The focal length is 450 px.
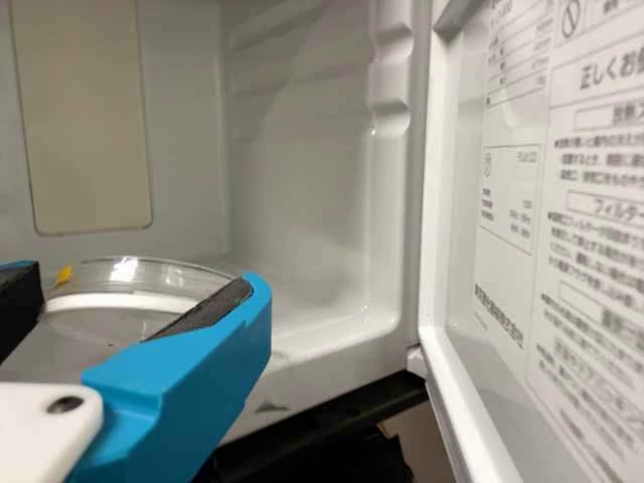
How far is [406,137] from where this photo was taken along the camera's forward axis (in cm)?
28.1

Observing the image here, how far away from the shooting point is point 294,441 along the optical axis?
25.5cm

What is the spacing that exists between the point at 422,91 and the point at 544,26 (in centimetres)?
15.8

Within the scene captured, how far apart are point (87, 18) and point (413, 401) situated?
40.6 cm

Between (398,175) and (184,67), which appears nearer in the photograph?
(398,175)

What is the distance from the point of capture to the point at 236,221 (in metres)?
0.469

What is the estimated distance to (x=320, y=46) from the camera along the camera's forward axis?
33.4 cm

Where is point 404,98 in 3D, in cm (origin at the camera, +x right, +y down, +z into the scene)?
(5.0, -8.7, 27.7)

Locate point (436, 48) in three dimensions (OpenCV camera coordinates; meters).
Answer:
(0.059, -0.099, 0.235)

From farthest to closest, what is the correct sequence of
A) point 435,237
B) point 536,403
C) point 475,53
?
point 435,237
point 475,53
point 536,403

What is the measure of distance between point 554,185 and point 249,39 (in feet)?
1.209

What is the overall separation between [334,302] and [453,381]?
0.146 m

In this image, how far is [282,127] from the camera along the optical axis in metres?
0.385

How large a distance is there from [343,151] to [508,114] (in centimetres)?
19.0

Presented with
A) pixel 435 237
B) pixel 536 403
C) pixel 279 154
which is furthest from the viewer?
pixel 279 154

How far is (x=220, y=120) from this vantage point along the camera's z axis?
1.515ft

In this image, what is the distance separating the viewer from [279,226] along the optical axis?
1.331 ft

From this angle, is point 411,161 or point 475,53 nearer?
point 475,53

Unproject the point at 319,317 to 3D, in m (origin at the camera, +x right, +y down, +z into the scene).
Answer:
(-0.002, 0.054, 0.320)

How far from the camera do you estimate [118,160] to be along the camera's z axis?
1.372ft

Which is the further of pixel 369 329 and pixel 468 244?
pixel 369 329

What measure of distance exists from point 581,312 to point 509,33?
0.094 meters

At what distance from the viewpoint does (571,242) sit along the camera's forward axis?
9.9cm
